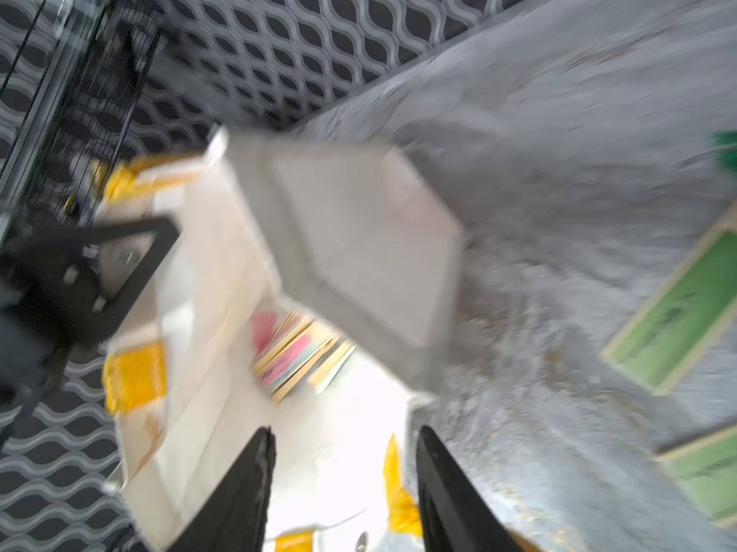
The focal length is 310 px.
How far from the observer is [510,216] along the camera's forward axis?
1.048 feet

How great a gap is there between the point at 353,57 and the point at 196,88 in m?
0.379

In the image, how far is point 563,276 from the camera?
276mm

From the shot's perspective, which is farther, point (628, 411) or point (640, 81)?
point (640, 81)

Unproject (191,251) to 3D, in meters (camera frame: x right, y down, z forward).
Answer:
(-0.141, -0.018, 0.235)

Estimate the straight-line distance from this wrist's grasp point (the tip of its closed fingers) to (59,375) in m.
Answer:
0.184

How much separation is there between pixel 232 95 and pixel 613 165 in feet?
2.290

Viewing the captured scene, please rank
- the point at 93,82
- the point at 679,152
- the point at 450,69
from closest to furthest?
the point at 679,152
the point at 450,69
the point at 93,82

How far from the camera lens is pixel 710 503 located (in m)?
0.196

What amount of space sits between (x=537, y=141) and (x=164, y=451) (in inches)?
17.17

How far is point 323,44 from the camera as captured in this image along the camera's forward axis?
0.516 meters

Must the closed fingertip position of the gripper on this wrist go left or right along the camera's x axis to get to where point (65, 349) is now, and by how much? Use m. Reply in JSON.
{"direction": "left", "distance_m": 0.173}

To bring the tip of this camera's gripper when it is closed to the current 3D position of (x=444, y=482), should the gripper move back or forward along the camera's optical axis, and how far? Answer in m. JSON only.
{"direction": "back", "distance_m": 0.022}

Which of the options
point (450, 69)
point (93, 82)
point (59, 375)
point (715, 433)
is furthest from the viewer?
point (93, 82)

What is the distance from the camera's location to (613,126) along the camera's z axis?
0.283 meters

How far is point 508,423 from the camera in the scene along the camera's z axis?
0.273 meters

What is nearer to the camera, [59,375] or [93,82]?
[59,375]

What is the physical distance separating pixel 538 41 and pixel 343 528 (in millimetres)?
481

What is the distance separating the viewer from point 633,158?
0.267 metres

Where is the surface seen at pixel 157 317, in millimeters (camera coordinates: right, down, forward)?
(-163, 30, 227)

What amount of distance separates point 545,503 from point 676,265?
18.6 cm

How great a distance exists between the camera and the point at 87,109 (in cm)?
53.8

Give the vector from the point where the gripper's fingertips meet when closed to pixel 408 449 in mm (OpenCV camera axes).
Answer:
(44, 110, 215)

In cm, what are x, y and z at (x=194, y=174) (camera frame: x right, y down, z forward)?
(-12.4, -6.8, 21.1)

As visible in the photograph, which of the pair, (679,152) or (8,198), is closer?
(679,152)

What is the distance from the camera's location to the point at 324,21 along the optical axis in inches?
18.96

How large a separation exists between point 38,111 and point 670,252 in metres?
0.858
